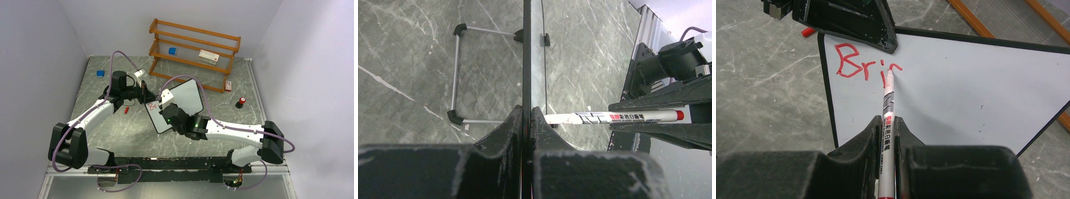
What is the depth gap between the gripper fingertips and the board at pixel (527, 42), along the approach direction only? No need to be exact.

Approximately 0.03 meters

